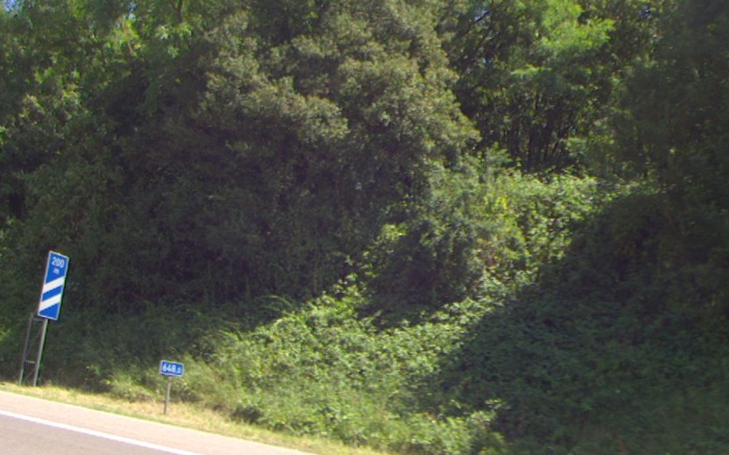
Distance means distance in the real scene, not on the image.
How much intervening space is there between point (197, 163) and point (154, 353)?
20.8ft

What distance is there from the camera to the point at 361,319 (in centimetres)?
2066

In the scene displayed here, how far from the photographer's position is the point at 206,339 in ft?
68.4

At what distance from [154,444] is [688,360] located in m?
10.3

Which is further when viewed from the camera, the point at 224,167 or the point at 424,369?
the point at 224,167

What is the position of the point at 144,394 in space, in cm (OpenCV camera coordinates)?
(-508, 369, 1948)

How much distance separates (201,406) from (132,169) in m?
9.41

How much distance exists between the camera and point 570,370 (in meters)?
16.5

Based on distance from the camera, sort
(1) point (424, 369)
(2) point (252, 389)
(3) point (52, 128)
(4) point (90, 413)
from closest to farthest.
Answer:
(4) point (90, 413) < (1) point (424, 369) < (2) point (252, 389) < (3) point (52, 128)

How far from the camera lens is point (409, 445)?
15.3 m

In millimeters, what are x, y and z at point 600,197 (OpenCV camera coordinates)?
(4879, -553, 18379)

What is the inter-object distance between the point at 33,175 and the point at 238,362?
10.9 metres

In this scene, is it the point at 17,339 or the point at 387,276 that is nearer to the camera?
the point at 387,276

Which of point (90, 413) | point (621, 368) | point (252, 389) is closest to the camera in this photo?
point (90, 413)

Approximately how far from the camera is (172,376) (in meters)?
17.5

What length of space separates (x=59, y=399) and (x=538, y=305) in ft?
35.2

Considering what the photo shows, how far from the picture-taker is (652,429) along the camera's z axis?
49.4ft

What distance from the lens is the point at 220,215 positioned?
23.6 m

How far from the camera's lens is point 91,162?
26.5m

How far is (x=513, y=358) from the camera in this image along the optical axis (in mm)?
17507

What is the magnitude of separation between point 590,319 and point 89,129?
16.2m

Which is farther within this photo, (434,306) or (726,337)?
(434,306)

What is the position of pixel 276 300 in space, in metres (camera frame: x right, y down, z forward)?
(-2.34, 1.86, 22.61)
